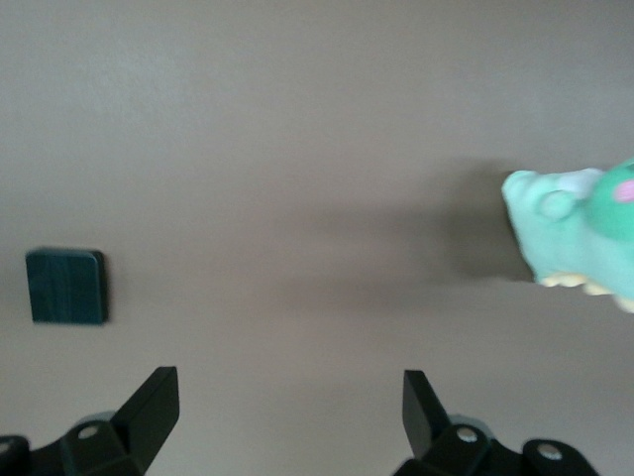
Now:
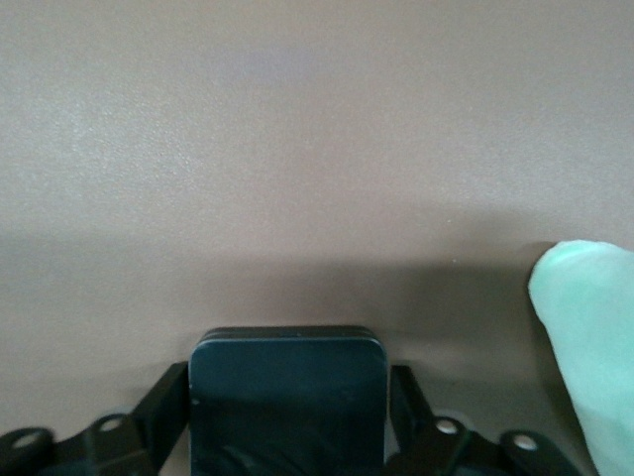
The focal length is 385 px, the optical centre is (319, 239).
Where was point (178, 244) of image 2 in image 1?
[375, 175]
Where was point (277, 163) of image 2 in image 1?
[410, 143]
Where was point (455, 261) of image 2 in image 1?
[474, 178]
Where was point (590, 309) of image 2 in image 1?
[518, 192]
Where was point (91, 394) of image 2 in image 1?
[344, 229]
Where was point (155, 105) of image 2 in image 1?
[367, 124]
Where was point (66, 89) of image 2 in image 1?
[336, 120]
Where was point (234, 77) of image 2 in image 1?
[395, 112]
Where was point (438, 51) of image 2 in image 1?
[471, 97]
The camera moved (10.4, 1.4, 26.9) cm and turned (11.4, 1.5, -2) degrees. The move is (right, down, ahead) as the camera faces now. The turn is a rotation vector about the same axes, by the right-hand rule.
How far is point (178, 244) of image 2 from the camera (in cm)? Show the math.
Match in image 1: (375, 175)
Lens distortion: small
With the camera's turn undone = (375, 175) rotated by (-11.4, -1.5, 2) degrees = (365, 254)
Shift in x = 365 − 178 = 187 px
Pixels from centre = 365 − 319 = 46 px
Depth = (focal length × move right − pixels from centre × move ahead) ÷ shift = (385 × 10.4 − 46 × 26.9) ÷ 187 = (4004 − 1237.4) ÷ 187 = 2766.6 ÷ 187 = 14.8 cm
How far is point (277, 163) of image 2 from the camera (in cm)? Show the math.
Match in image 1: (410, 143)
Lens distortion: small
With the camera's turn undone = (410, 143) rotated by (-11.4, -1.5, 2) degrees = (399, 225)
Shift in x = 399 − 277 = 122 px
Pixels from centre = 399 − 319 = 80 px
Depth = (focal length × move right − pixels from centre × move ahead) ÷ shift = (385 × 10.4 − 80 × 26.9) ÷ 122 = (4004 − 2152) ÷ 122 = 1852 ÷ 122 = 15.2 cm
